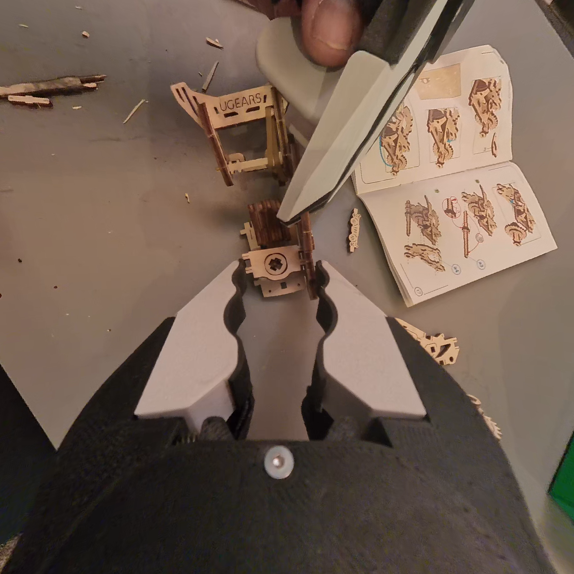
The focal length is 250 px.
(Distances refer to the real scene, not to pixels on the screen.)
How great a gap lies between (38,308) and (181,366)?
10.8 cm

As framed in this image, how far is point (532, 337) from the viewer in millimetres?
203

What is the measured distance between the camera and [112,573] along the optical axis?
3.6 cm

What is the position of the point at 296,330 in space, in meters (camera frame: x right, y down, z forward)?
(0.006, 0.027, 0.156)

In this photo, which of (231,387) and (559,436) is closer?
(231,387)

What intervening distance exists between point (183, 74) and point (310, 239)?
145 millimetres

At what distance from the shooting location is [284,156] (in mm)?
123

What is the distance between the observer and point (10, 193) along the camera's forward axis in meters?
0.129

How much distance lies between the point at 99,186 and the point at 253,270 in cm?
10.1

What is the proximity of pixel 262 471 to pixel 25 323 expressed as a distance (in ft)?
0.476

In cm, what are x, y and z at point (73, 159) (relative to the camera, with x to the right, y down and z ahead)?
(-12.1, -7.2, 14.0)

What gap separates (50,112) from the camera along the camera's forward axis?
141 mm

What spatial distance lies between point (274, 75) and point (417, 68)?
7.7cm

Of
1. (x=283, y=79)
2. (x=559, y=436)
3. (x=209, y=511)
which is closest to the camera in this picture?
(x=209, y=511)

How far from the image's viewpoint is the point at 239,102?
0.113 m

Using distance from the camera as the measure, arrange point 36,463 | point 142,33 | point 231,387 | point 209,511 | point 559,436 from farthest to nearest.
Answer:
point 559,436 → point 142,33 → point 36,463 → point 231,387 → point 209,511

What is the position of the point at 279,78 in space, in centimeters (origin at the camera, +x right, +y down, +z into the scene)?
(-0.3, -8.6, 10.4)

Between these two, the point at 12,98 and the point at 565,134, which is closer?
the point at 12,98

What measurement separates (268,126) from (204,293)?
0.271 feet

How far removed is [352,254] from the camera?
17.6 cm

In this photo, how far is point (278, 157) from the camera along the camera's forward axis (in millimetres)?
125

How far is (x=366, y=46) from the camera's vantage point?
0.282 ft

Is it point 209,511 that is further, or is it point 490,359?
point 490,359
